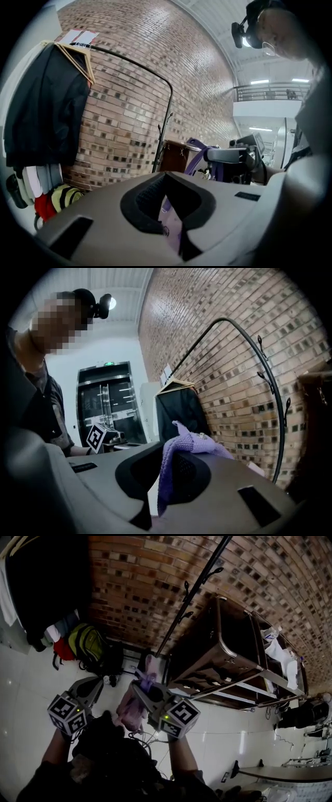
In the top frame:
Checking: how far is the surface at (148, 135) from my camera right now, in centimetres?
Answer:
The camera is 80.8 centimetres from the surface at (148, 135).
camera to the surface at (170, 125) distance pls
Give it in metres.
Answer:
Maybe 0.950 metres.
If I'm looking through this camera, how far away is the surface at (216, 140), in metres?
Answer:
Depth: 1.803 metres.
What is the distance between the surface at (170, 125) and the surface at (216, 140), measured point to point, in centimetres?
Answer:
Somewhere around 151.7 centimetres.
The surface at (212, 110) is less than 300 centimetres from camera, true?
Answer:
Yes.
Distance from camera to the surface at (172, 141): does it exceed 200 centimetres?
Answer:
No.
